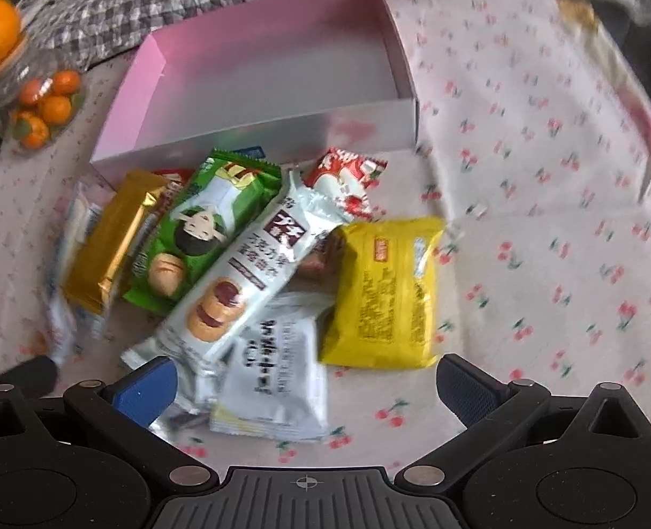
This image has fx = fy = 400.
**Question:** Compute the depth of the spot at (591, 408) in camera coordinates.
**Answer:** Roughly 7.0 cm.

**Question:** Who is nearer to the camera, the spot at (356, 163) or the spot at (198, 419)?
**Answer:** The spot at (198, 419), it seems.

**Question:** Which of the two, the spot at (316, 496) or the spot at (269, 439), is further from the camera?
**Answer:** The spot at (269, 439) sits farther back.

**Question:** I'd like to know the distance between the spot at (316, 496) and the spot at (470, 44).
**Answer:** roughly 38.3 cm

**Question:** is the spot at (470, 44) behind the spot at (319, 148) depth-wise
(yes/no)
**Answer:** yes

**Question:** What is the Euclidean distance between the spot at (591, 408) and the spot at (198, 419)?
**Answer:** Looks like 20.5 cm.

